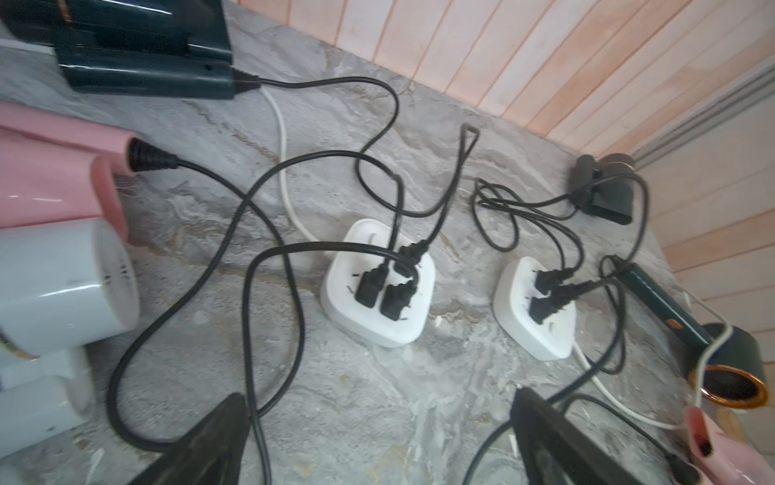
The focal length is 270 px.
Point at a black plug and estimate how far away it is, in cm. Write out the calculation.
Pixel: (372, 278)
Edges: (361, 303), (381, 263)
Apparent span = √((381 - 361)² + (303 - 263)²) = 45 px
Real span ≈ 3.6 cm
Depth = focal length × real span / apparent span = 270 × 3.6 / 45 = 21.6 cm
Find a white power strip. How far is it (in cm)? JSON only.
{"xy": [388, 332], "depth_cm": 22.5}
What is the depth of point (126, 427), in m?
0.16
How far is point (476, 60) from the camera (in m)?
0.45
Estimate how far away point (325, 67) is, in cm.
36.8
